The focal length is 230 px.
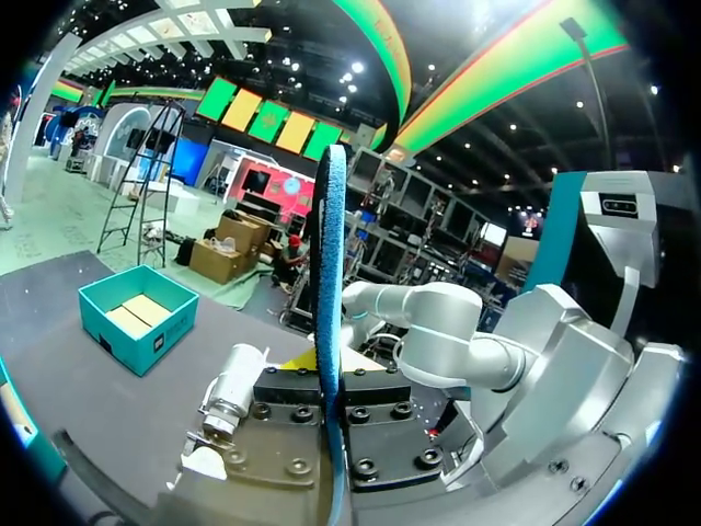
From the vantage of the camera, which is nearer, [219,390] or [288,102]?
[219,390]

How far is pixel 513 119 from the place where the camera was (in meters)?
3.44

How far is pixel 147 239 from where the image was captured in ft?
8.11

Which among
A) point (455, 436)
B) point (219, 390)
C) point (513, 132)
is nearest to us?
point (219, 390)

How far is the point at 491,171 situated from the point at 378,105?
398.3cm

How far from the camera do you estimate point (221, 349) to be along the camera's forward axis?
28.27 inches

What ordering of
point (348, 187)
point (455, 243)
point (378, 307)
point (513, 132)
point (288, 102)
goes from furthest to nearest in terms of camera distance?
point (288, 102), point (513, 132), point (455, 243), point (348, 187), point (378, 307)

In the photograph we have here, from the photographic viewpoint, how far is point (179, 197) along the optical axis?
158.66 inches

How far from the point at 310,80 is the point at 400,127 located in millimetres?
2974

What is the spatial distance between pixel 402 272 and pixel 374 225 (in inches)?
23.67

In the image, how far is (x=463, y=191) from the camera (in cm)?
647.9

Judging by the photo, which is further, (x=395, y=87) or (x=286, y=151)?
(x=286, y=151)

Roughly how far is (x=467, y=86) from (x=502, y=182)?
4123 mm

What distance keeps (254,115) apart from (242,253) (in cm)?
580.3

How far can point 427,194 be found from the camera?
7.581 feet

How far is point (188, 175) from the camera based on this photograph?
615.5 cm

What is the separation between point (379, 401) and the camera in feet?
0.25

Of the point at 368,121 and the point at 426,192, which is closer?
the point at 426,192

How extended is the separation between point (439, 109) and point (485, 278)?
398.1 centimetres

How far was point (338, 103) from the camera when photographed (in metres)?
5.89

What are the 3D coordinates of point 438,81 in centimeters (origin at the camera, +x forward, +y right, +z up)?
(358.1, 210.2, 392.8)

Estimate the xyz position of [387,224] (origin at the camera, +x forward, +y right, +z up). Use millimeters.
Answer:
(2505, 496, 418)

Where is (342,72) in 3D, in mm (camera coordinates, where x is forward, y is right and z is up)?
(4402, 4, 4753)
